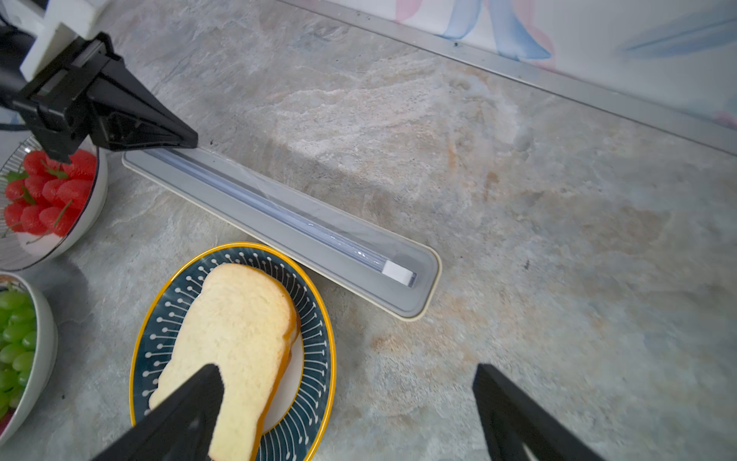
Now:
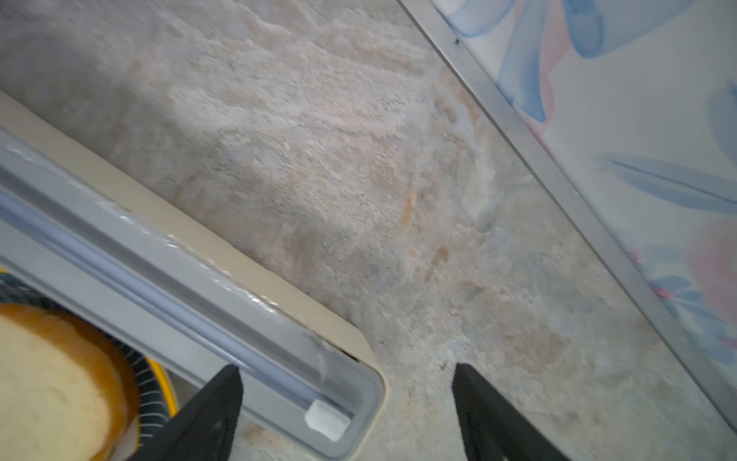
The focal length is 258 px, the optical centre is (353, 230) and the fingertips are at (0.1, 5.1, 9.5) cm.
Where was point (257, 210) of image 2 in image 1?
[347, 192]
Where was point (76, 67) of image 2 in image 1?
[245, 154]
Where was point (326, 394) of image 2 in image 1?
[395, 261]
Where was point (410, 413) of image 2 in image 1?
[508, 311]
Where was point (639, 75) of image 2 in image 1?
out of view
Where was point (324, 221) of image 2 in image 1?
[391, 185]
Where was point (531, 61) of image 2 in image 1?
[513, 23]
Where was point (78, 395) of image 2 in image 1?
[272, 298]
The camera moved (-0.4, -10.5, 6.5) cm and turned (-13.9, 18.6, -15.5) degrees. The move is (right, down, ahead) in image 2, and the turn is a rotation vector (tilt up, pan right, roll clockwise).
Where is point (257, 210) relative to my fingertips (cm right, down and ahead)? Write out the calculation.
Same point in image 1: (347, 192)
Lens distortion: small
With the camera's turn undone = (347, 192) rotated by (13.9, -18.6, 15.5) degrees = (278, 108)
Shift in y = 108 - 210 = -102 px
Pixels from centre = 108 - 230 = -122 px
Depth = (focal length * move down - pixels from centre * move ahead) / shift = (258 * (-10.5) - (-122) * 6.5) / (-102) = (-2709 - (-793)) / (-102) = -1916 / (-102) = 18.8 cm
Right of the camera ≈ -6.9 cm
Down from the camera ≈ -1.3 cm
Offset = (right, down, depth) - fingertips = (-6.9, -1.3, 18.8) - (0.1, 5.1, 9.5) = (-7.0, -6.4, 9.3) cm
Would closing now pinch that exact spot? no
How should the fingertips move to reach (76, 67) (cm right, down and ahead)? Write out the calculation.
Same point in image 1: (245, 154)
Lens distortion: small
With the camera's turn undone = (245, 154) rotated by (13.9, -18.6, 15.5) degrees = (147, -1)
Shift in x = 147 - 76 = 71 px
Pixels from centre = 147 - 353 = -206 px
Depth = (focal length * move right - pixels from centre * move ahead) / shift = (258 * (-0.4) - (-206) * 6.5) / 71 = (-103.2 - (-1339)) / 71 = 1235.8 / 71 = 17.4 cm
Right of the camera ≈ -18.7 cm
Down from the camera ≈ -10.2 cm
Offset = (right, down, depth) - fingertips = (-18.7, -10.2, 17.4) - (0.1, 5.1, 9.5) = (-18.8, -15.3, 7.9) cm
Would closing now pinch that exact spot? no
